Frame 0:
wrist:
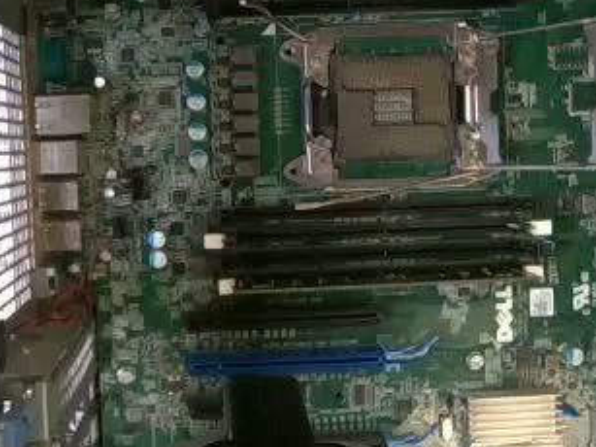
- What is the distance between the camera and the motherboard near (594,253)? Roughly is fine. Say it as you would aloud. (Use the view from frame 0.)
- thirty-eight centimetres
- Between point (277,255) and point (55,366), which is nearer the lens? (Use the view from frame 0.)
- point (55,366)
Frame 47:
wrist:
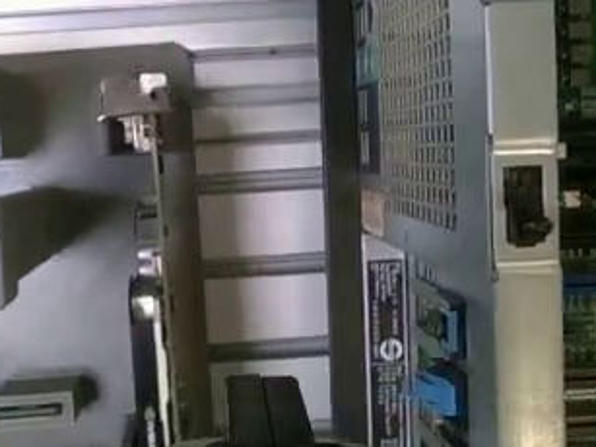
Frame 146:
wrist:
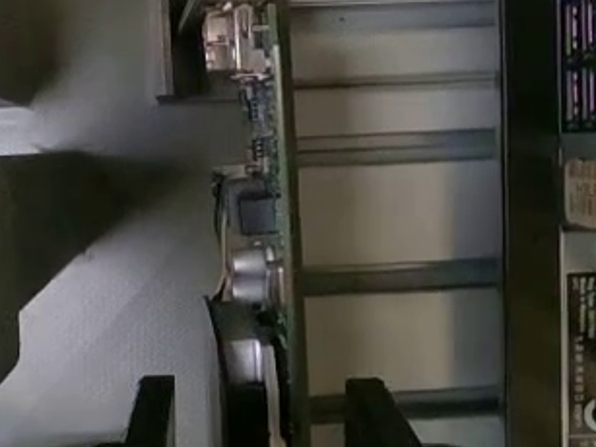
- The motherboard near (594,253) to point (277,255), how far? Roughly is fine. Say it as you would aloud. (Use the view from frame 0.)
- fifteen centimetres
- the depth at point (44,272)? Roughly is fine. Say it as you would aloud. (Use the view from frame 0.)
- thirty-two centimetres
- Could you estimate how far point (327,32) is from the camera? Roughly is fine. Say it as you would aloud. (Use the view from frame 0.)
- thirty-five centimetres
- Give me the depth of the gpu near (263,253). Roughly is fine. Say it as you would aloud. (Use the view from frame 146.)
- fifteen centimetres
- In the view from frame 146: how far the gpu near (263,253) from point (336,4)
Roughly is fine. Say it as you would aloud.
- eleven centimetres
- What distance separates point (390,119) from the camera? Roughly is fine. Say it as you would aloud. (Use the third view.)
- twenty-three centimetres
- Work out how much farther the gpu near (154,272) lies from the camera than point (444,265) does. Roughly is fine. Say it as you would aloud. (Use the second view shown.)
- four centimetres
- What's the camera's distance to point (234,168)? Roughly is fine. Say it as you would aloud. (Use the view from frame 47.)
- thirty-five centimetres
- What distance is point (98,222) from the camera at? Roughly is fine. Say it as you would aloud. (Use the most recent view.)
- twenty-two centimetres
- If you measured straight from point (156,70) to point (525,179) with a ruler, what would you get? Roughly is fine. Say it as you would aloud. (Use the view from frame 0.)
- eighteen centimetres
